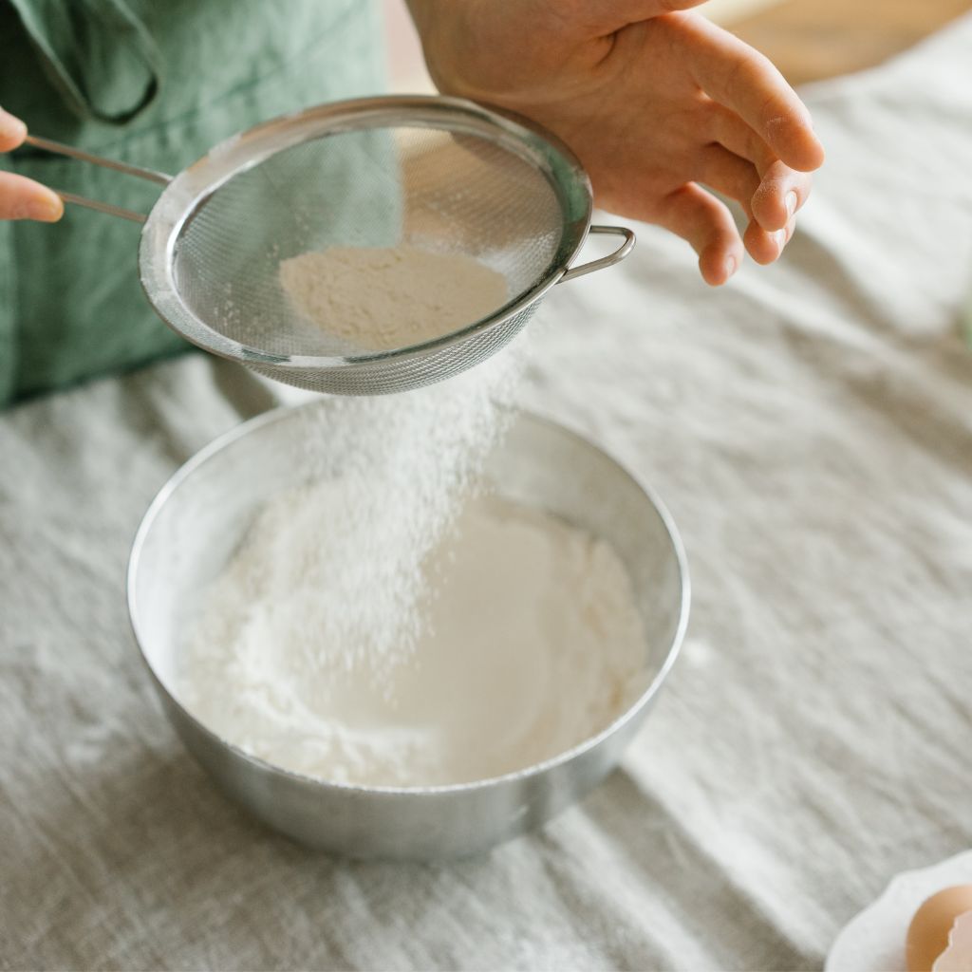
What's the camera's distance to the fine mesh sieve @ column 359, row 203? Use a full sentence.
Seen from the camera, the fine mesh sieve @ column 359, row 203 lies at a depth of 703 millimeters.
